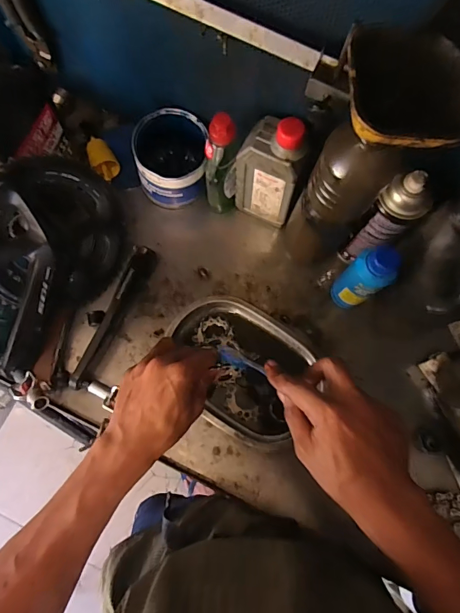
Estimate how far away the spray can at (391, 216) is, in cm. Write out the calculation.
Edges: (338, 254), (427, 184)
Physical size ≈ 14.2 cm
Apparent size = √((427 - 338)² + (254 - 184)²) = 113 px
Focal length ≈ 410 px
Depth = focal length · physical size / apparent size = 410 · 14.2 / 113 = 51.5 cm
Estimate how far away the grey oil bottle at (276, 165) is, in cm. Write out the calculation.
Edges: (291, 116), (257, 218)
Physical size ≈ 14.1 cm
Apparent size = √((291 - 257)² + (218 - 116)²) = 108 px
Depth = focal length · physical size / apparent size = 410 · 14.1 / 108 = 53.5 cm
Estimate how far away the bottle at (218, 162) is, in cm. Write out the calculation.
Edges: (221, 111), (218, 212)
Physical size ≈ 13.7 cm
Apparent size = √((221 - 218)² + (212 - 111)²) = 101 px
Depth = focal length · physical size / apparent size = 410 · 13.7 / 101 = 55.6 cm
